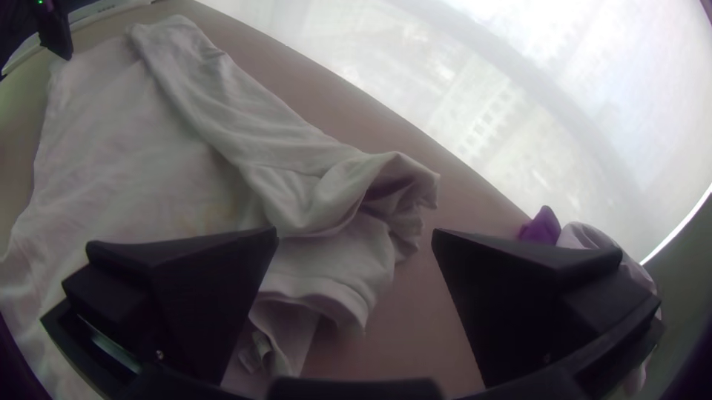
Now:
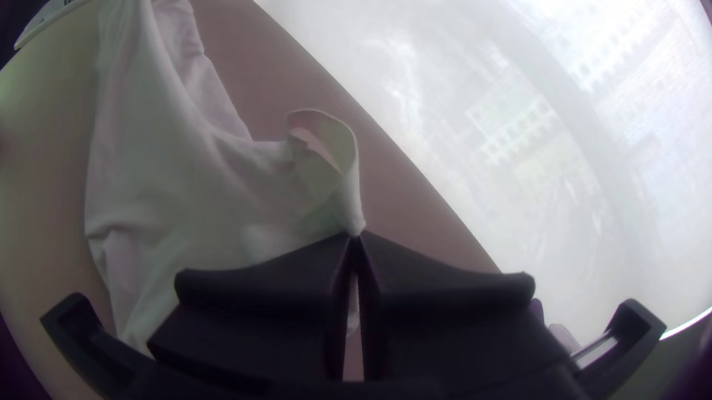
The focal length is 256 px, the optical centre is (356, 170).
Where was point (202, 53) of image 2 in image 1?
[224, 54]
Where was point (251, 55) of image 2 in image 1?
[262, 58]
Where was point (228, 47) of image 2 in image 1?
[240, 54]
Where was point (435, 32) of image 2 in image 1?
[399, 35]
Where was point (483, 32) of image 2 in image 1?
[438, 27]
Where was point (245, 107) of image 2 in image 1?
[274, 91]
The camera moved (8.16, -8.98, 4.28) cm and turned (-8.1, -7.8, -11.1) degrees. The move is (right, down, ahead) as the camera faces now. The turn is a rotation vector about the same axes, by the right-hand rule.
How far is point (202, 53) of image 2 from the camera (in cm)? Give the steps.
In image 1: (224, 54)
Lens distortion: too large to triangulate
Estimated depth: about 25.3 cm
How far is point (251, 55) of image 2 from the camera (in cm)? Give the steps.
In image 1: (262, 58)
Lens distortion: too large to triangulate
Estimated depth: about 29.2 cm
